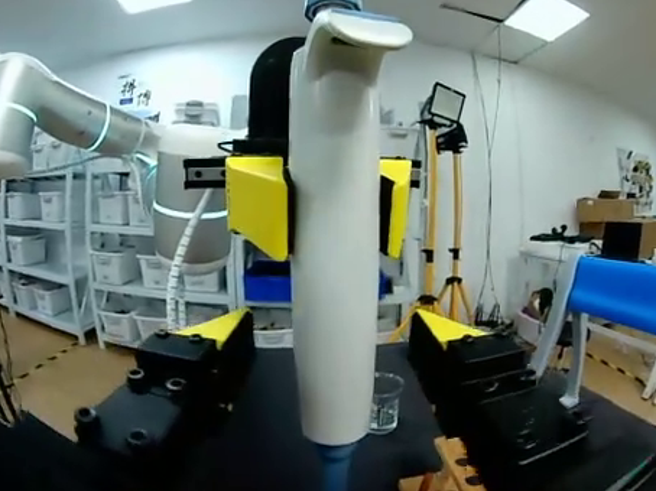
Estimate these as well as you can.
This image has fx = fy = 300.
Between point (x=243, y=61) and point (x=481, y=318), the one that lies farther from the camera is point (x=481, y=318).
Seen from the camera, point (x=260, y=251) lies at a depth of 2.3 m.
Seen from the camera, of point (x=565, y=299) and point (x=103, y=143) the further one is point (x=103, y=143).
